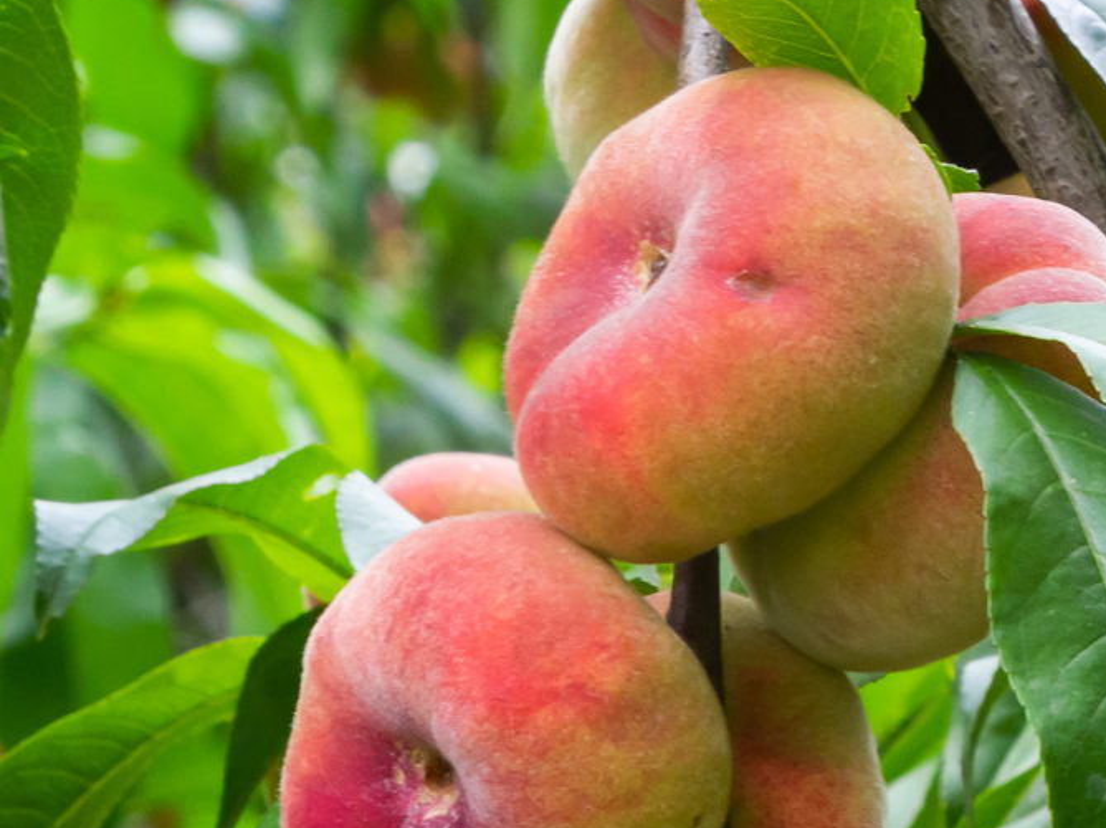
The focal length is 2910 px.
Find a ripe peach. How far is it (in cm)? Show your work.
Location: (731, 313)
Edge pixels: (569, 531), (880, 108)
Span in pixels = √((880 - 569)² + (531 - 108)²) = 525 px
True span ≈ 7.1 cm
Depth = focal length × true span / span in pixels = 2910 × 7.1 / 525 = 39.4 cm
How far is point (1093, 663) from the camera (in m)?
0.388
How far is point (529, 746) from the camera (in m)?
0.385
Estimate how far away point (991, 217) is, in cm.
42.7
